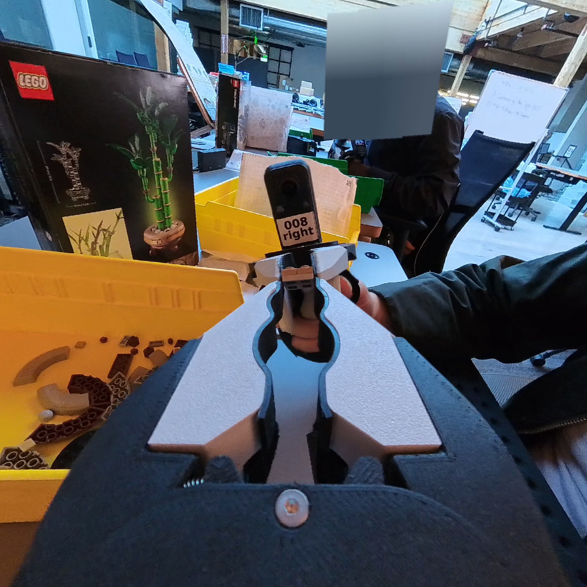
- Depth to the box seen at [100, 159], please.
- About 332 mm
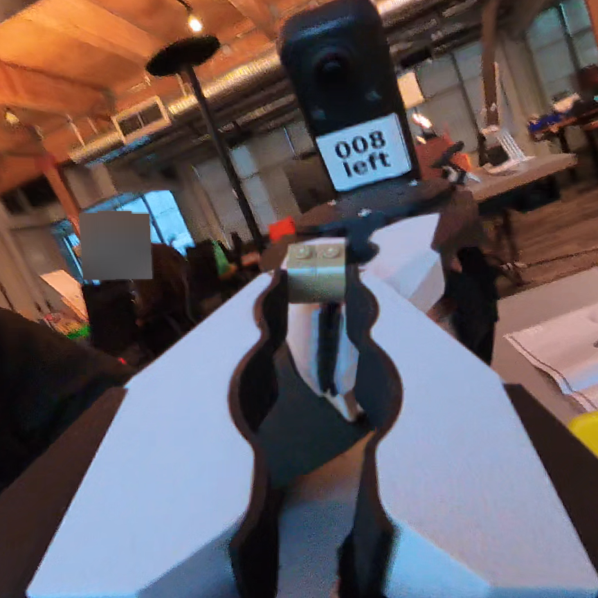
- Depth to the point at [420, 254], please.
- About 178 mm
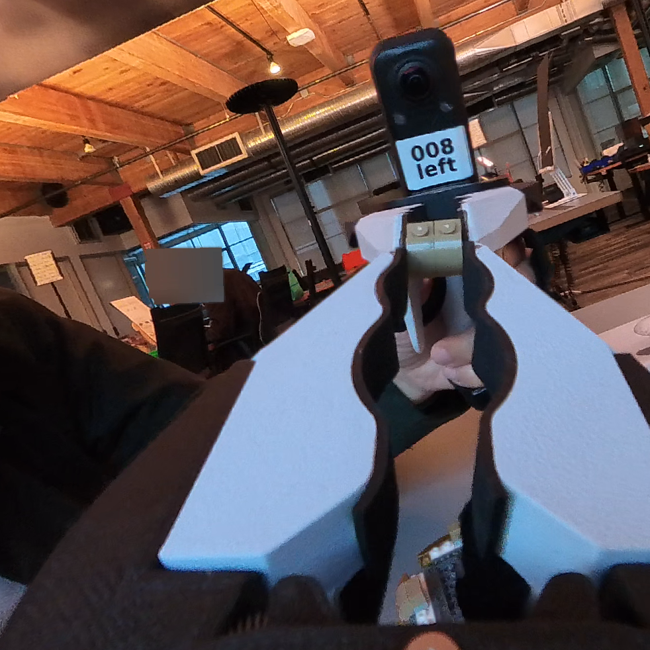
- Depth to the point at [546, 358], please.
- About 87 mm
